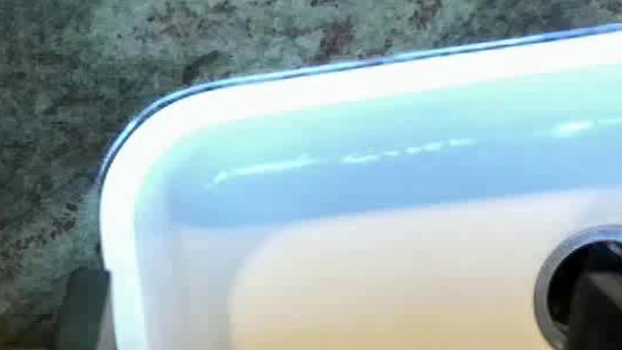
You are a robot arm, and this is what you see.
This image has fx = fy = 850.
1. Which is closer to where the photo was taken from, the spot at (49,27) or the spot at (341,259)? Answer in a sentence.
The nearer to the camera, of the spot at (49,27) and the spot at (341,259), is the spot at (49,27).
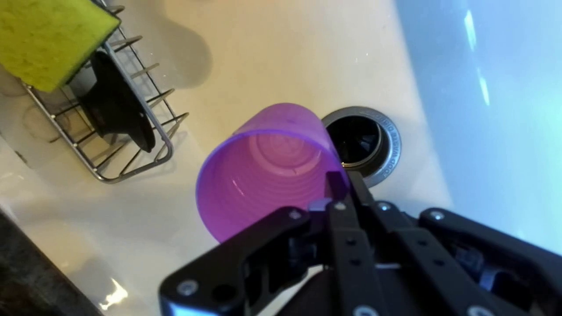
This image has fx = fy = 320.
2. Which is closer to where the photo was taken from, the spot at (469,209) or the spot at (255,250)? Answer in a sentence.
The nearer to the camera, of the spot at (469,209) and the spot at (255,250), is the spot at (255,250).
